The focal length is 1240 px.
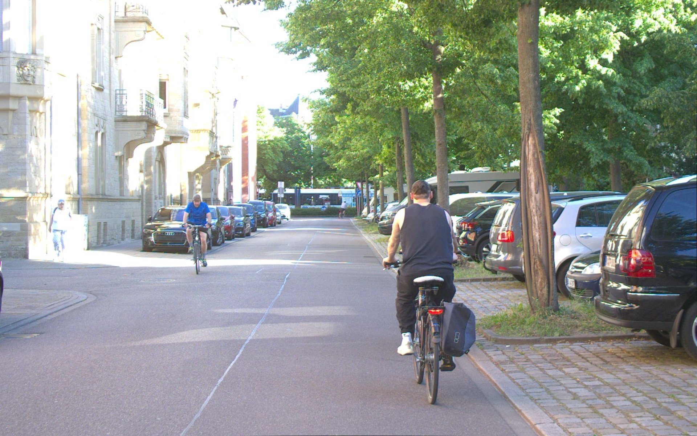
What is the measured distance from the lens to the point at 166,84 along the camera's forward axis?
2118 inches

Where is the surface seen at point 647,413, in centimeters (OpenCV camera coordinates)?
(218, 144, 901)

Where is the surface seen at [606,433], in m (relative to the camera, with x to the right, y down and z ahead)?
(1.75, 1.47, 8.36)

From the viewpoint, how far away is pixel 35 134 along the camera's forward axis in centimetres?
3291

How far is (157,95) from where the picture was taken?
53131 millimetres

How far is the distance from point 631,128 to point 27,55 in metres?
16.5

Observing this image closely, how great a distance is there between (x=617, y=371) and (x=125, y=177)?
3441 cm

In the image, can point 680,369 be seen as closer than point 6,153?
Yes

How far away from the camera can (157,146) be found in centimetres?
4892

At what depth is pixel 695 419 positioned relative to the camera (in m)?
8.76

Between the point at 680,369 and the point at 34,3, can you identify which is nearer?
the point at 680,369

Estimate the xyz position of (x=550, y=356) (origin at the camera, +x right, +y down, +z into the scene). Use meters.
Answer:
(2.06, 1.43, 12.53)

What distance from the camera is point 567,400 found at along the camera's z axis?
9.86m

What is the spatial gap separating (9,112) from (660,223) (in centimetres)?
2460

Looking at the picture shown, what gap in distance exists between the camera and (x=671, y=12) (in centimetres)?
3226

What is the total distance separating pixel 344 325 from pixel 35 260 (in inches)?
691

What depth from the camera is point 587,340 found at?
13282 mm

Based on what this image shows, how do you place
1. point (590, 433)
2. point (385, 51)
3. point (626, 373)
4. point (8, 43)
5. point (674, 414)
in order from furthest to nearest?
point (8, 43)
point (385, 51)
point (626, 373)
point (674, 414)
point (590, 433)

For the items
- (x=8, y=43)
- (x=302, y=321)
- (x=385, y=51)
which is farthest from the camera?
(x=8, y=43)

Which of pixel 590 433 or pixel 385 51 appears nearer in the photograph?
pixel 590 433

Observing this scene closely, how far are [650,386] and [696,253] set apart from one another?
1.59 meters

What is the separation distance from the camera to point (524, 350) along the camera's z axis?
13.0 metres

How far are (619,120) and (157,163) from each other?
2400cm
